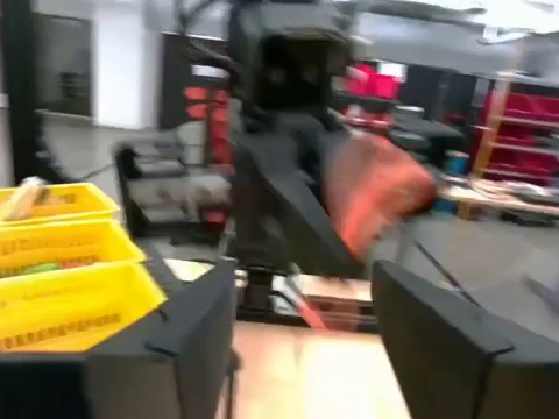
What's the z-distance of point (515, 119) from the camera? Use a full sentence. From the lens, point (515, 119) is about 4.26 meters away.
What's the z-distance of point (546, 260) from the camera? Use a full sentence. From the lens, point (546, 260) is about 3.47 meters away.
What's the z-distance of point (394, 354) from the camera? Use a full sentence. From the lens, point (394, 354) is about 0.09 meters away.
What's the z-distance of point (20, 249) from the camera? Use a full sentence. From the lens, point (20, 249) is about 0.35 meters away.
